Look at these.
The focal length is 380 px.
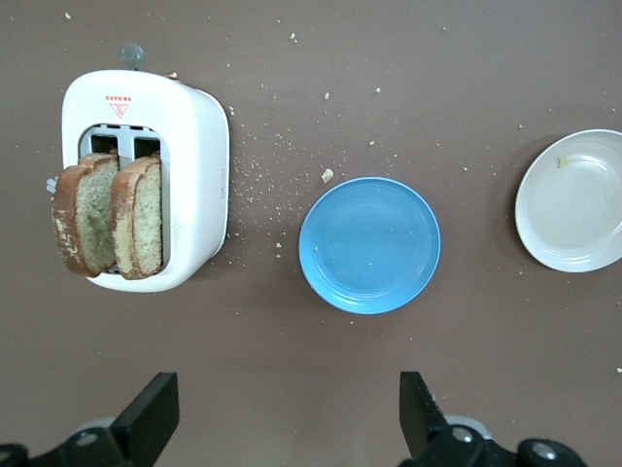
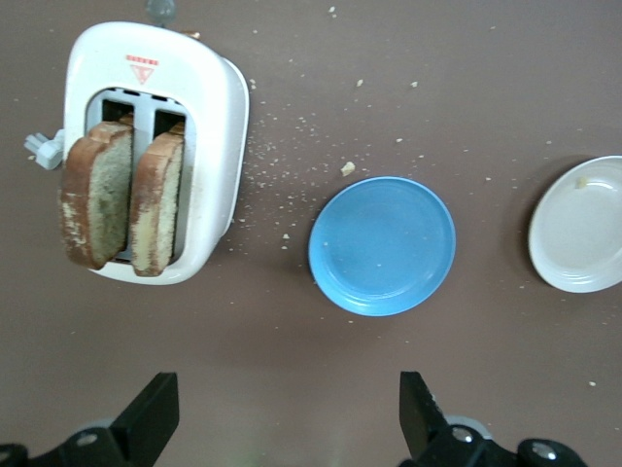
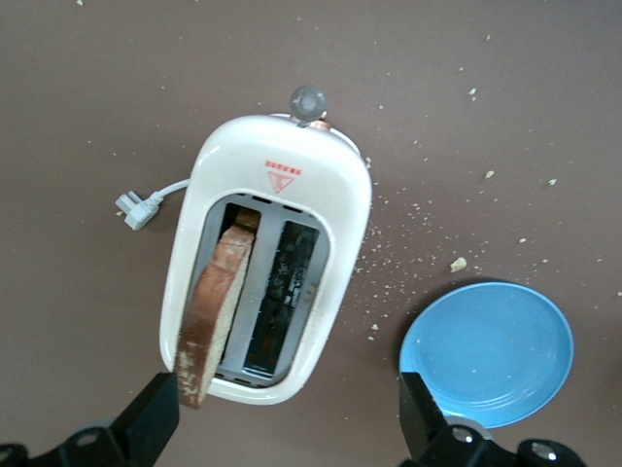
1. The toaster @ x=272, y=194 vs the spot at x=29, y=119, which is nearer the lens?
the toaster @ x=272, y=194
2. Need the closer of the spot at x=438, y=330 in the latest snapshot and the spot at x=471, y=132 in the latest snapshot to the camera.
the spot at x=471, y=132 in the latest snapshot
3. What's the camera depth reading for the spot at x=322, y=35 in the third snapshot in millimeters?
367mm
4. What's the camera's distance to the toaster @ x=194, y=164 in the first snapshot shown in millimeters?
376mm
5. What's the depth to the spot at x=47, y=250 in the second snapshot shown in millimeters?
495mm
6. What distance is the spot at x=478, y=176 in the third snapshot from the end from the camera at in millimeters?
529mm
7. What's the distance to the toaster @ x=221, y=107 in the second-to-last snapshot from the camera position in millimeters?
315mm
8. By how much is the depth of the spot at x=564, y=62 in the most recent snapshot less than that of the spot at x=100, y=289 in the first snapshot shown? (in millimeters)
198mm
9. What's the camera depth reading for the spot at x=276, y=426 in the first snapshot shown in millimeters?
623mm
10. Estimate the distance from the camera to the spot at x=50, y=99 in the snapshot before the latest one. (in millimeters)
439mm
